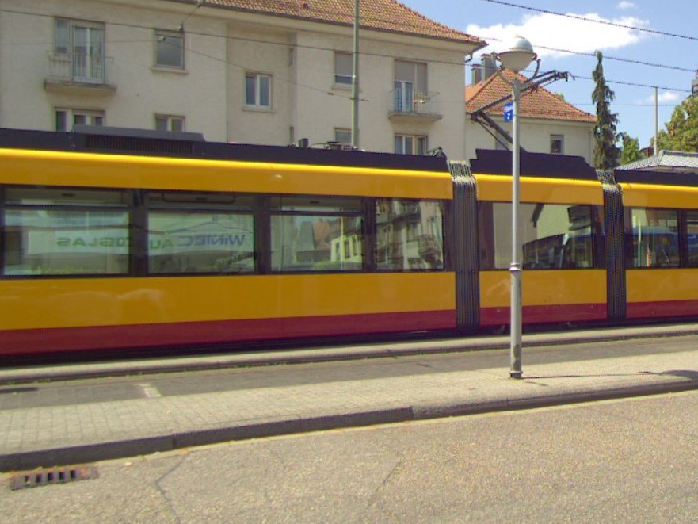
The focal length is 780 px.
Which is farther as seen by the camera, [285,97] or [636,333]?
[285,97]

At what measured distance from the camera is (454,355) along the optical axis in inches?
434

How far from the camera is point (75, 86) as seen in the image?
1111 inches

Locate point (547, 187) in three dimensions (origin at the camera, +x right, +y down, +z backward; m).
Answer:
(3.84, -1.39, -14.77)

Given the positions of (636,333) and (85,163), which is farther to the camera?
(636,333)

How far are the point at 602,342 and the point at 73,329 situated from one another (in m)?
7.81

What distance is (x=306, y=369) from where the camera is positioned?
10.1m

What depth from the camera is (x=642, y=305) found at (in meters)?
15.5

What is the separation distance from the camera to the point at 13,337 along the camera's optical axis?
11.8m

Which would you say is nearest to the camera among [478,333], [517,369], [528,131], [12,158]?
[517,369]

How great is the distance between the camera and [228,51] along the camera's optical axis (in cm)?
3043

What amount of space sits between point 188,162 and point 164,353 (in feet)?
9.45

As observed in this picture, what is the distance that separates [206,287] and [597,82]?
136ft

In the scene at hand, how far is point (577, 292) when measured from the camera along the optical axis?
1493cm

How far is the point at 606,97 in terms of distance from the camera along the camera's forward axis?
4786cm

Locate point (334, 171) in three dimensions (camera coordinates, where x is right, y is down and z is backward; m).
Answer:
(-0.20, -1.46, -13.34)

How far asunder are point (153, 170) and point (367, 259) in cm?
357

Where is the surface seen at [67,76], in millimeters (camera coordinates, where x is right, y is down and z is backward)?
(-8844, -5793, -27418)

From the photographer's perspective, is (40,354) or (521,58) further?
(40,354)

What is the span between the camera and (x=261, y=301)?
42.3 feet

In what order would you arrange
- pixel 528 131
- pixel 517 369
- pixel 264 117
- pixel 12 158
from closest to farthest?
pixel 517 369, pixel 12 158, pixel 264 117, pixel 528 131

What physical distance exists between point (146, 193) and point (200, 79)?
1587 centimetres

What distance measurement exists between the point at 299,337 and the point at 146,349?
3084 millimetres
